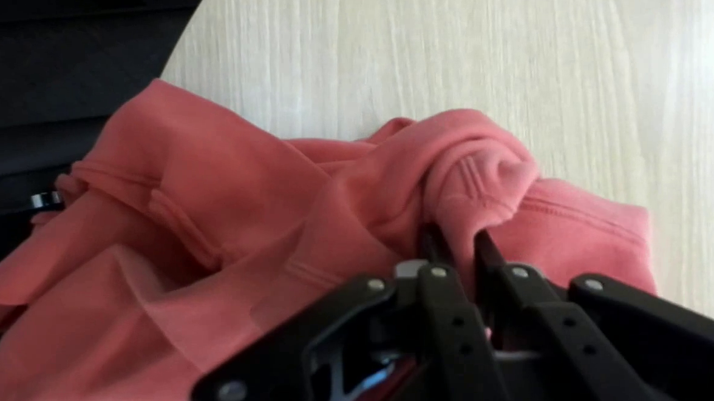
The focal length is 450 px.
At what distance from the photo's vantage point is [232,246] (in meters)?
0.230

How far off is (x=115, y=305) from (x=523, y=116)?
29.4 centimetres

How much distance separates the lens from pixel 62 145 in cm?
37.3

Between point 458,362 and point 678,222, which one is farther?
point 678,222

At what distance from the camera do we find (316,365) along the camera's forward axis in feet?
0.313

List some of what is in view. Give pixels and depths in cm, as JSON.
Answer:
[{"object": "sweatshirt", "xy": [220, 185], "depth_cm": 23.7}, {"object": "table", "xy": [495, 57], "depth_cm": 32.7}]

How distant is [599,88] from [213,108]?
0.938 feet

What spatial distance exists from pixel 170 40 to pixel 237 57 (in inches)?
29.87

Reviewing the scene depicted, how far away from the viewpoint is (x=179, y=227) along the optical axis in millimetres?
231

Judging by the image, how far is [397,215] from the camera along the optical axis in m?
0.167

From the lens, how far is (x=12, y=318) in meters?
0.249

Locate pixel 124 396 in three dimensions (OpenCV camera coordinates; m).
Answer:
(-0.121, 0.103, 0.236)

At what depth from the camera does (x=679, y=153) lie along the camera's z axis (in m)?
0.355

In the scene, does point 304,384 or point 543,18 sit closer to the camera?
point 304,384

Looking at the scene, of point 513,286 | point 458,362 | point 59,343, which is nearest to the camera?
point 458,362

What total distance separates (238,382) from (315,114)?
9.28 inches

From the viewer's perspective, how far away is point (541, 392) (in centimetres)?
8.5

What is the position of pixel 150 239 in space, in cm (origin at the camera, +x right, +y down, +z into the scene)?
(-11.4, 2.2, 25.0)
